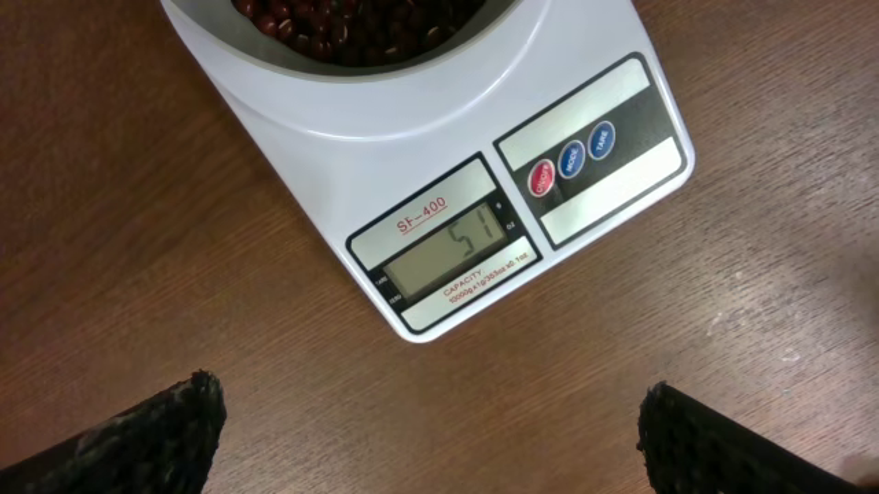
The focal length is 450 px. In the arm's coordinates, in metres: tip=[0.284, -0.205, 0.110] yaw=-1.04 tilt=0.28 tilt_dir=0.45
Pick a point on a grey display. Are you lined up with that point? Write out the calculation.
Grey display: at (460, 257)
Spot straight below the gripper: (433, 283)
Offset right in the image ≈ 0.012 m
Offset up in the image ≈ 0.013 m
Image right, in the arm's axes = (cos(yaw), sin(yaw)) = (cos(-1.04), sin(-1.04)) = (0.506, -0.862)
Image up, in the arm's axes = (-sin(yaw), cos(yaw)) = (0.862, 0.506)
Move = offset right × image right + offset up × image up = 0.012 × (0.506, -0.862) + 0.013 × (0.862, 0.506) = (0.017, -0.004) m
Target = tip + move = (0.284, -0.205) + (0.017, -0.004) = (0.301, -0.209) m
Length of the move = √(0.017² + (-0.004)²) = 0.017 m
Lined up (within 0.02 m)? 0.017 < 0.02, so yes
